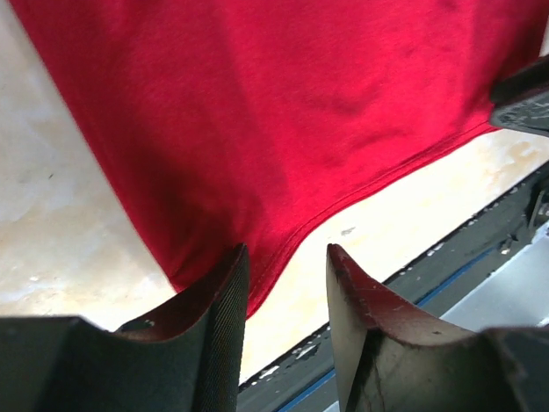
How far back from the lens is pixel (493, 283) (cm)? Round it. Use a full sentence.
Looking through the camera, pixel (493, 283) is about 41 cm away.
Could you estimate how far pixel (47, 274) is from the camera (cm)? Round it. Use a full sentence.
The camera depth at pixel (47, 274) is 14 cm.
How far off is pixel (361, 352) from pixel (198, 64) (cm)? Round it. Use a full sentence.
The actual distance between pixel (198, 64) and pixel (361, 352) is close to 10 cm.
